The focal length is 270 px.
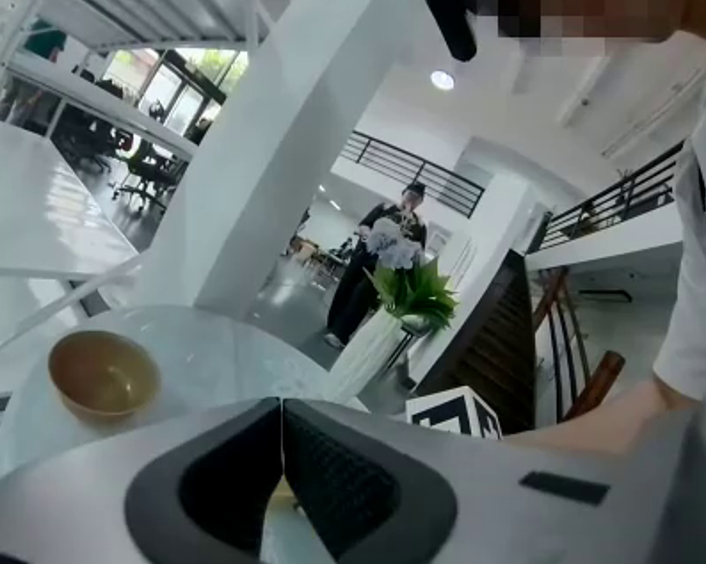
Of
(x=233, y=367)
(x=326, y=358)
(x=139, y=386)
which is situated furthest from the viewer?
(x=326, y=358)

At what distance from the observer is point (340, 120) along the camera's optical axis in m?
0.589

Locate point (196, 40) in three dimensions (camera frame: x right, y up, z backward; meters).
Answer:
(-0.526, 0.920, -0.668)

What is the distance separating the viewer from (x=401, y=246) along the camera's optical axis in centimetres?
45.9

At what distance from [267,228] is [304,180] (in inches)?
5.81

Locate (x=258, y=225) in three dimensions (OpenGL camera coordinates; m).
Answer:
(-0.199, 0.123, -0.541)

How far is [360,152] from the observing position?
594.8 centimetres

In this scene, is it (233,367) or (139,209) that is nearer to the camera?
(233,367)

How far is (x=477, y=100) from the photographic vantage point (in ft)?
16.949

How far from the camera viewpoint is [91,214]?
687 mm

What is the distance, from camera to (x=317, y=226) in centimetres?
589.3

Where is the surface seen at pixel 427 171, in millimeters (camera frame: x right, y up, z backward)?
(1685, 2348, -5685)

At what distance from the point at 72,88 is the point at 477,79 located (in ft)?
23.131

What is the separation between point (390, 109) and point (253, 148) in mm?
6574

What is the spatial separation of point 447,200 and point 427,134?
1.550 meters

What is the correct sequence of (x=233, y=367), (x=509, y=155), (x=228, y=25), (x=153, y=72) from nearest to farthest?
1. (x=233, y=367)
2. (x=228, y=25)
3. (x=153, y=72)
4. (x=509, y=155)

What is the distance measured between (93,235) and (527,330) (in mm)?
4268

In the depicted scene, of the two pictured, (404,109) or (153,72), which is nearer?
(153,72)

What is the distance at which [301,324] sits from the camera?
2.374 m

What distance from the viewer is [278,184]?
0.524 m

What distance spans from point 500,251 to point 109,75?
18.399 feet

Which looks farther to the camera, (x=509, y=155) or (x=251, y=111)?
(x=509, y=155)

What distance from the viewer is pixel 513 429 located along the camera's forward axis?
230.9 cm
